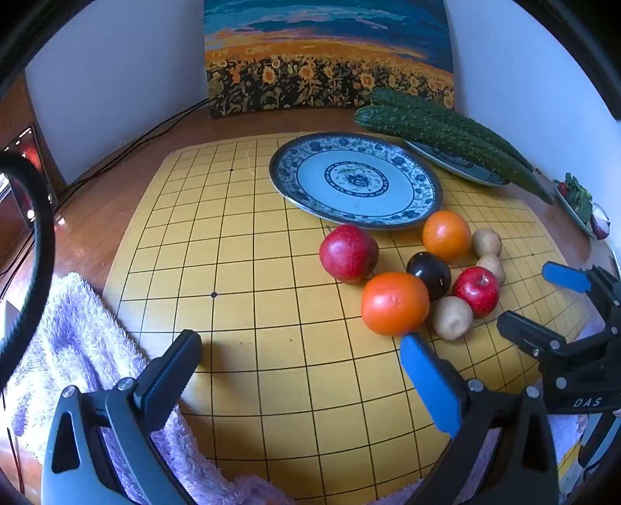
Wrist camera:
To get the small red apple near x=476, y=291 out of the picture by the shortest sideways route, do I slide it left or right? Right.
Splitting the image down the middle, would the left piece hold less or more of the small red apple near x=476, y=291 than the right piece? Less.
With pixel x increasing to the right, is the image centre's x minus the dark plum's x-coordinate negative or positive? Negative.
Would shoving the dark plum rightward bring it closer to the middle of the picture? No.
